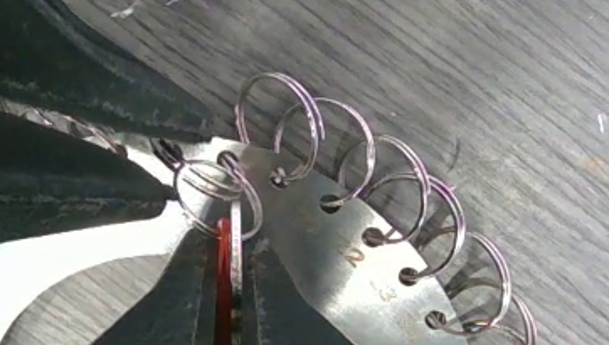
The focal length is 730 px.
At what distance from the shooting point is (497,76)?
5.92 inches

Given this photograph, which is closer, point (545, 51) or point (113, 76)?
point (113, 76)

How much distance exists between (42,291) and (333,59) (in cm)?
8.3

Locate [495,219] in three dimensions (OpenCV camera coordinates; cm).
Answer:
(4.0, 1.0, 15.7)

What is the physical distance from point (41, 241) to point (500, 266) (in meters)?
0.10

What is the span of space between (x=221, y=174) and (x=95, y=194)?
0.154 ft

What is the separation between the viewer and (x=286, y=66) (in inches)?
5.94

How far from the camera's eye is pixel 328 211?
0.15 meters

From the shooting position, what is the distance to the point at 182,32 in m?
0.15

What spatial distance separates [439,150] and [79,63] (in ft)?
0.28

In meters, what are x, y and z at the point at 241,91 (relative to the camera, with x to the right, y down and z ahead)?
(-0.013, -0.017, 0.152)

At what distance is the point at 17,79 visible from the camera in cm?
8.3

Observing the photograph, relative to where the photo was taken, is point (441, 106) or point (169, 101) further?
point (441, 106)

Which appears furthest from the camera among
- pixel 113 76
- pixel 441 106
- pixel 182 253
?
pixel 441 106

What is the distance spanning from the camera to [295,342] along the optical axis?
8.9 cm

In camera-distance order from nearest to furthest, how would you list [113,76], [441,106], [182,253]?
[113,76] → [182,253] → [441,106]

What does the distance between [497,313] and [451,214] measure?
0.03 metres

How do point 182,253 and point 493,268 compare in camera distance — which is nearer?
point 182,253

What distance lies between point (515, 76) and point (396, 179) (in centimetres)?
3.2

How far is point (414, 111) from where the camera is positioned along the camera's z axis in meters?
0.15

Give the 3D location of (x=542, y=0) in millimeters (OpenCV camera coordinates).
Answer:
(47, -34, 147)

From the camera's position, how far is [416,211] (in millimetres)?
157

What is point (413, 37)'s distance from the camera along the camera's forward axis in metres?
0.15
